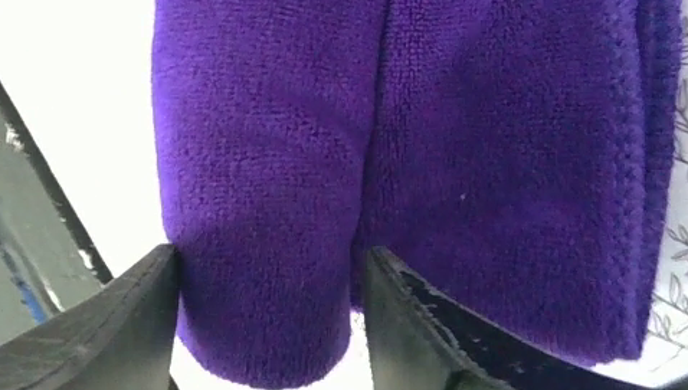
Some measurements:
**Question:** Camera distance of the spot at pixel [246, 357]? Tell me briefly.
**Answer:** The depth of the spot at pixel [246, 357] is 14 centimetres.

**Question:** what depth is the spot at pixel [94, 377] at
Answer in a sentence.
**Answer:** The z-distance from the camera to the spot at pixel [94, 377] is 8 centimetres.

**Question:** From the camera, how far is the spot at pixel [108, 215]? Answer in a sentence.
**Answer:** As far as I can tell, the spot at pixel [108, 215] is 26 centimetres from the camera.

**Question:** What's the distance from my viewpoint to the spot at pixel [32, 42]? Answer in a sentence.
**Answer:** Along the camera's viewing axis, the spot at pixel [32, 42] is 27 centimetres out.

